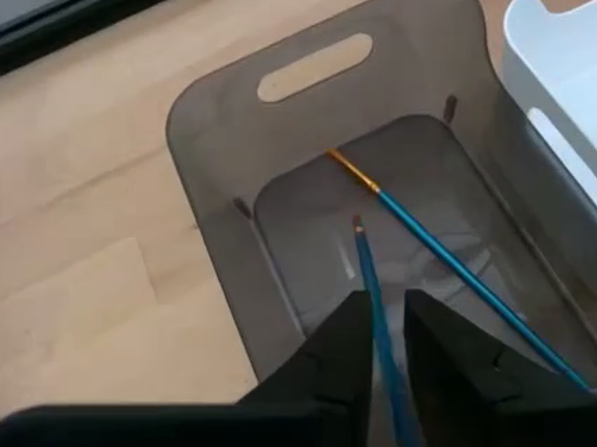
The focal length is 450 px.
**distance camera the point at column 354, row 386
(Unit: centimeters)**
Approximately 6.2 centimeters.

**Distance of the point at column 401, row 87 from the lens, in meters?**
About 0.231 meters.

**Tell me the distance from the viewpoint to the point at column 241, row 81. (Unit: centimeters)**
19.8 centimeters or so.

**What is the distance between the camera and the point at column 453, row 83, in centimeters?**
About 22.2 centimeters from the camera.

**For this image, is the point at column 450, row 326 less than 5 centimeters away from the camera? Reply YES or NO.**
NO

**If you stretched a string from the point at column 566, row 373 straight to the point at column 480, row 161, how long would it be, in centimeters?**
I'd say 11.2 centimeters.

